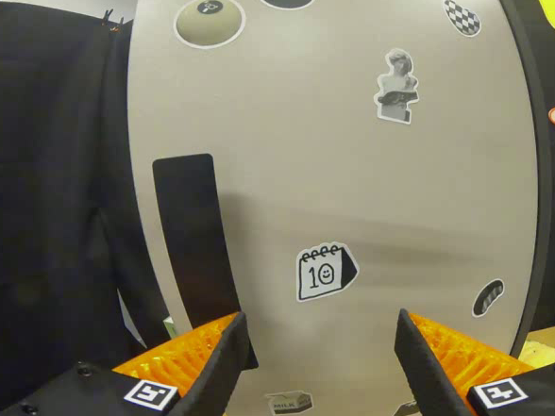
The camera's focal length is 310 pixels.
<question>is pixel (497, 91) behind pixel (548, 48) depth-wise</question>
<answer>no</answer>
<question>Could you estimate how far pixel (469, 133) is from the camera (centimetres)?</question>
<answer>roughly 21.0 cm</answer>
<question>Guess how far pixel (496, 20) is from the lens. Report lengths in centimetres.</question>
<answer>roughly 20.3 cm</answer>
<question>I'd like to know the distance between pixel (80, 181) and pixel (145, 270). Report lengths in centimetres.</question>
<answer>roughly 39.4 cm</answer>
<question>For this image, is pixel (115, 292) less than 48 cm away from the camera?</question>
<answer>no</answer>
<question>What's the distance from my viewpoint to pixel (80, 181) (centimetres)?</question>
<answer>roughly 86.8 cm</answer>
